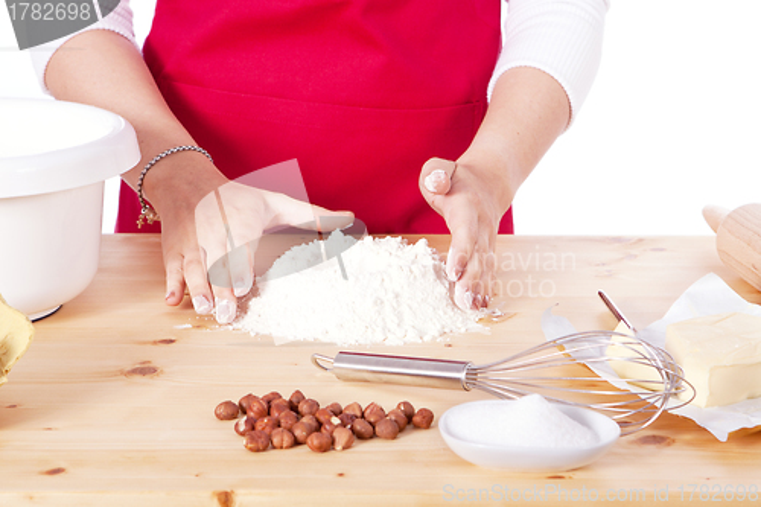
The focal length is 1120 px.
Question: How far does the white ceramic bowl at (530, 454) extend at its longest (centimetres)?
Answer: 10.1 centimetres

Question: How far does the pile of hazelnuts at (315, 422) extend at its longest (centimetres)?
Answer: 13.5 centimetres

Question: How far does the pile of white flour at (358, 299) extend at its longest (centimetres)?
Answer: 17.7 centimetres

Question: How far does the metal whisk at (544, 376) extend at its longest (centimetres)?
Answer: 25.5 centimetres

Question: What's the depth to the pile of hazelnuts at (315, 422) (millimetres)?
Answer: 701 millimetres

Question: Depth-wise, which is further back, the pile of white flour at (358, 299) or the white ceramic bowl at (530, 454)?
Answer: The pile of white flour

